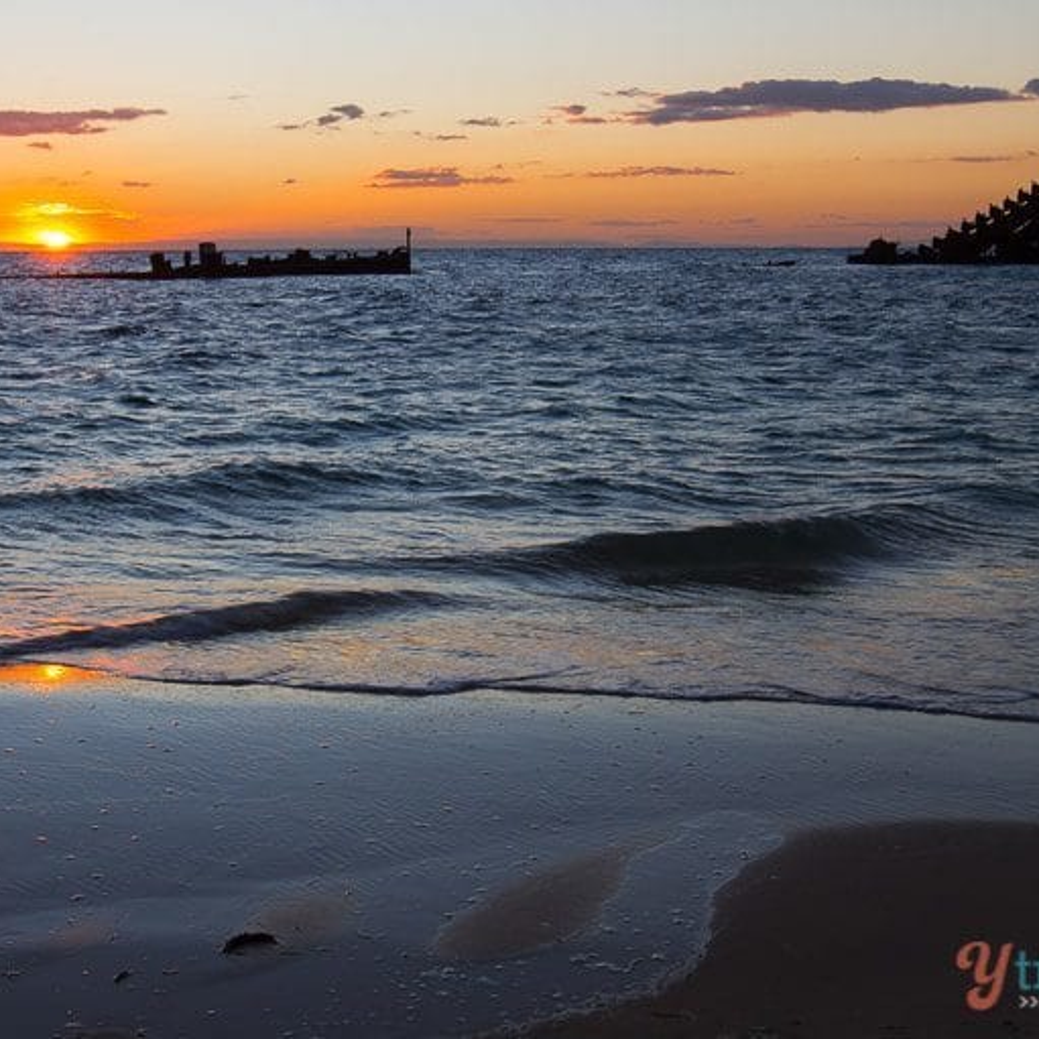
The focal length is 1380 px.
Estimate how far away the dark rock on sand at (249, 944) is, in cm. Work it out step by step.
Opposite edges: (219, 951), (278, 939)
Actual size: about 18.5 cm
Apparent size = sqrt((278 - 219)^2 + (951 - 939)^2) = 60 px
Distance from the camera = focal length * actual size / apparent size = 1380 * 18.5 / 60 = 425.5 cm
